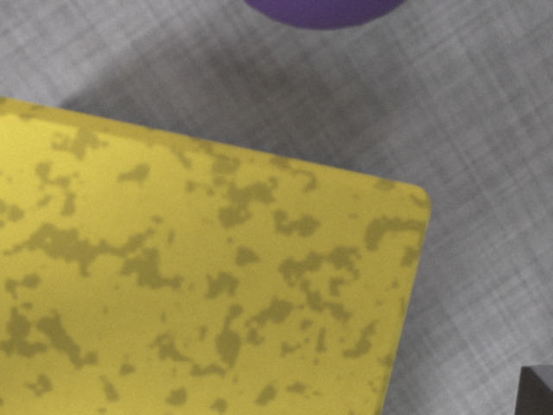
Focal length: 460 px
From the lens, the spot at pixel (x=347, y=163) is about 0.089 m away.
Taking depth into account, the spot at pixel (x=443, y=71) and the spot at pixel (x=241, y=140) are 0.041 m apart.
The 3D distance between the spot at pixel (x=270, y=345) and the spot at pixel (x=347, y=163) comes to 0.039 m.
Between the spot at pixel (x=270, y=345) and the spot at pixel (x=490, y=202), the greater distance from the camera belongs to the spot at pixel (x=490, y=202).
From the lens, the spot at pixel (x=241, y=140) is about 0.087 m away.
